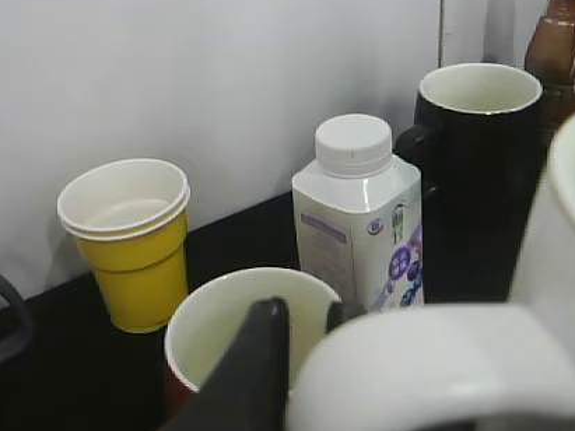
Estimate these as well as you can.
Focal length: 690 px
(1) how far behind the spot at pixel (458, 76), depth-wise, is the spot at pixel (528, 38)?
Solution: ~118mm
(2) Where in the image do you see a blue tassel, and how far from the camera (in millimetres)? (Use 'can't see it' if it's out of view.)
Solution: can't see it
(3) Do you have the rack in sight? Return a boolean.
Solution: False
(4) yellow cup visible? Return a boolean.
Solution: True
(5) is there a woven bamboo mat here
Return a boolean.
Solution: False
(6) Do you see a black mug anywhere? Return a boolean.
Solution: True
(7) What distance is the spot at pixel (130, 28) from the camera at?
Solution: ~387mm
